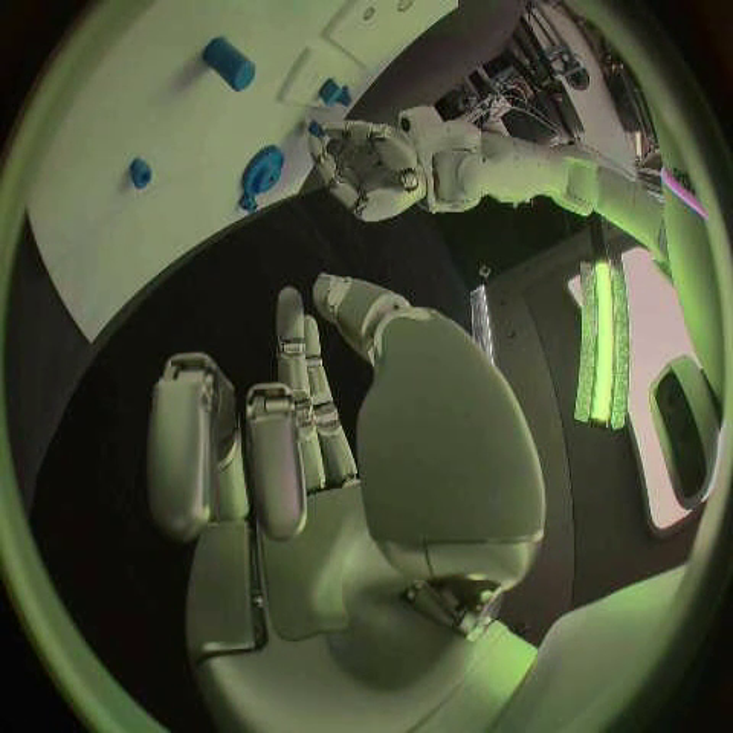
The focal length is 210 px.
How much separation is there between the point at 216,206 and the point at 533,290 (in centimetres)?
287.8

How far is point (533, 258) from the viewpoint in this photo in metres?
2.02

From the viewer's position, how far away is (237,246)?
26.4 cm

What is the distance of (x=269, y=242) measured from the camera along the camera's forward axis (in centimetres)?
31.8

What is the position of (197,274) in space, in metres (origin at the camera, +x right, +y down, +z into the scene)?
(-0.223, -0.100, 0.217)

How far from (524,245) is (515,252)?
6.39 inches

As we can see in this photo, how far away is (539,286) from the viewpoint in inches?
72.06

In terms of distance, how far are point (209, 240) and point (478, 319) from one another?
2.98 metres

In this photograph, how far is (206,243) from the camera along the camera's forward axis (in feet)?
0.70

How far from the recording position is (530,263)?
2.06 meters

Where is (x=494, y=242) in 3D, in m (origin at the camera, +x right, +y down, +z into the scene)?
(1.796, -1.339, 2.254)

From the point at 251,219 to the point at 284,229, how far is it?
79 millimetres

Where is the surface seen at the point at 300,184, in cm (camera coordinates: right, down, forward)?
(-11.6, -27.7, 32.4)

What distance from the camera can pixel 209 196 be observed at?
0.510 feet

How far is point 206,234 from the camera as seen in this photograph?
19.9cm

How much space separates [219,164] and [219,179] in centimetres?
1.9

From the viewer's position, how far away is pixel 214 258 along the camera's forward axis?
9.27 inches
